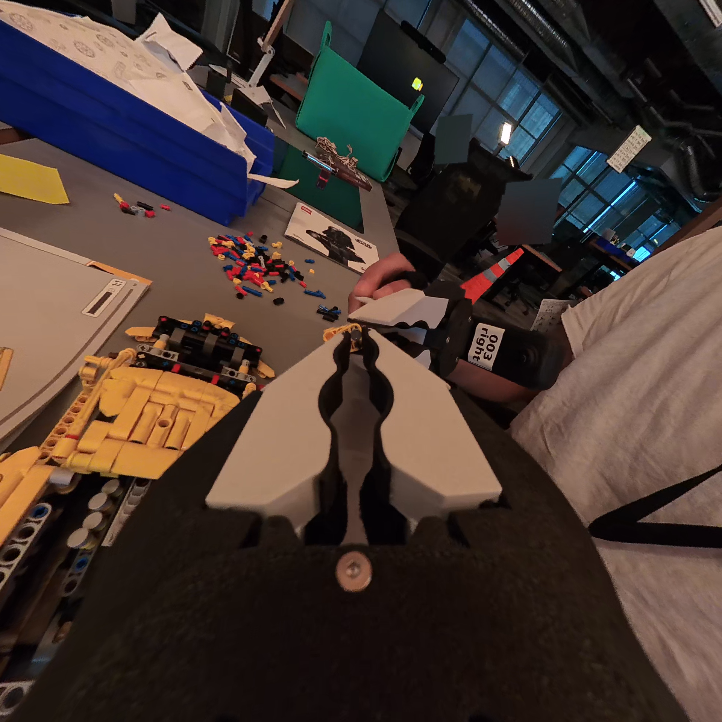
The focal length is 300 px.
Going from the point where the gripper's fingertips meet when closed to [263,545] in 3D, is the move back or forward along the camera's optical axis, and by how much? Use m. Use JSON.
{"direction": "back", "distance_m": 0.094}

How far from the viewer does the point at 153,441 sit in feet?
0.496

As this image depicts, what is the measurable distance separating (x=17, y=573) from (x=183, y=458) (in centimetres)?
13.8

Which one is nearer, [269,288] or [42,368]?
[42,368]

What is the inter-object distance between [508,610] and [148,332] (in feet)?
0.983

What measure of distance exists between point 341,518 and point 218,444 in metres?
0.196

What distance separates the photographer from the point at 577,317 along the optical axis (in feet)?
1.343

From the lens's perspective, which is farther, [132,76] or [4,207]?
[132,76]

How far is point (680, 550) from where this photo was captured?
244 mm

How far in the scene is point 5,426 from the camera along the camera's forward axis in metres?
0.163

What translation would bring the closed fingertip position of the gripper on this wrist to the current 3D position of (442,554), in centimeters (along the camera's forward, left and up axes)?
(-10.1, -1.4, -4.8)

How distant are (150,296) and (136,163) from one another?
0.725 ft

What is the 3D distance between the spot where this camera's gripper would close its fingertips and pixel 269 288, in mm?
277

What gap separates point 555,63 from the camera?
4604mm

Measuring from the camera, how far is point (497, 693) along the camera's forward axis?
3.8cm

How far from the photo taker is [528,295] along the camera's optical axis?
4.480 m

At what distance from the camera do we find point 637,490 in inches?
11.46

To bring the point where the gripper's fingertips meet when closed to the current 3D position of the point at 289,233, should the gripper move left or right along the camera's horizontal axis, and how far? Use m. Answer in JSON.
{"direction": "left", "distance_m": 0.124}

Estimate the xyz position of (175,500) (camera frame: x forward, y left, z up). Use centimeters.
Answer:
(6.4, 3.9, -2.9)

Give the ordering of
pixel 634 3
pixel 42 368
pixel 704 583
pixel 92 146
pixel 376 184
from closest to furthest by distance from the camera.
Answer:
1. pixel 42 368
2. pixel 704 583
3. pixel 92 146
4. pixel 376 184
5. pixel 634 3

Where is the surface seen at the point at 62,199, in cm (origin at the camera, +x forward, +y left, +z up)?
(31.8, 31.4, 17.0)

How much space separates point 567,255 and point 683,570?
14.733ft

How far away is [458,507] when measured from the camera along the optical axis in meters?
0.064

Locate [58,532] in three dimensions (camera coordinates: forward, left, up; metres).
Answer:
(0.148, 0.147, -0.084)

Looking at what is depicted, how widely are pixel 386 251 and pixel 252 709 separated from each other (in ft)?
2.552

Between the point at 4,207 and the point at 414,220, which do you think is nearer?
the point at 4,207

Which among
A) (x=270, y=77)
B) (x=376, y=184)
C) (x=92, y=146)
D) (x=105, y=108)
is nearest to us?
(x=105, y=108)
